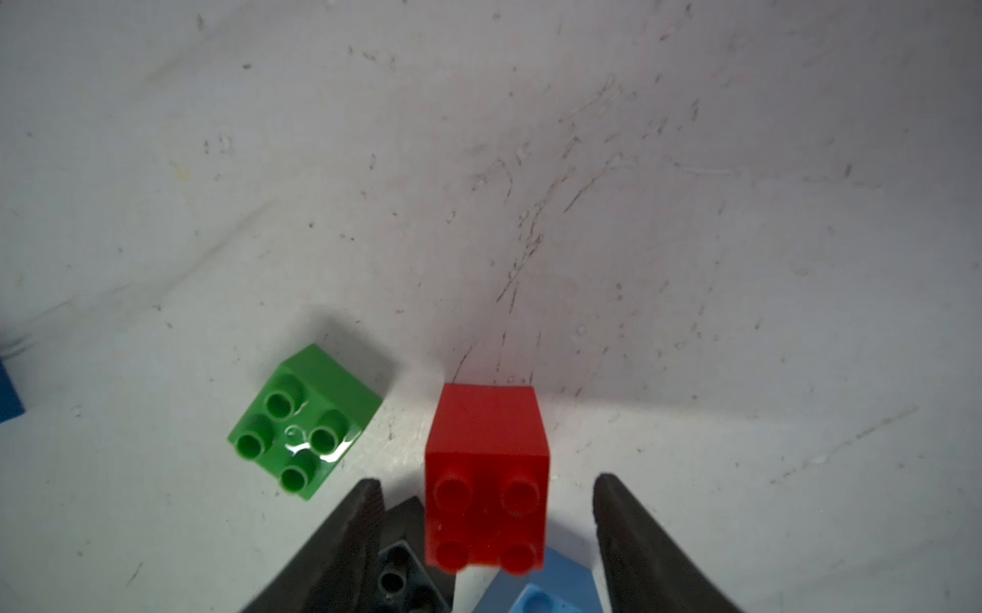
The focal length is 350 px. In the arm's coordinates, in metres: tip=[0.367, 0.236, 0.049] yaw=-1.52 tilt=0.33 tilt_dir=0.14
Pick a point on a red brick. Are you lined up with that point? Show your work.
Red brick: pixel (486, 478)
Spot straight below the gripper: (487, 496)
Offset right in the image ≈ 0.001 m
Offset up in the image ≈ 0.010 m
Image right, in the arm's axes = (cos(yaw), sin(yaw)) = (cos(-1.52), sin(-1.52)) = (0.051, -0.999)
Image up, in the arm's axes = (-sin(yaw), cos(yaw)) = (0.999, 0.051)
Move = offset right × image right + offset up × image up = 0.001 × (0.051, -0.999) + 0.010 × (0.999, 0.051) = (0.010, 0.000) m
New position = tip + move = (0.367, 0.236) + (0.010, 0.000) = (0.377, 0.236) m
Length of the move = √(0.010² + 0.000²) = 0.010 m
Lined up (within 0.02 m)? 0.010 < 0.02, so yes
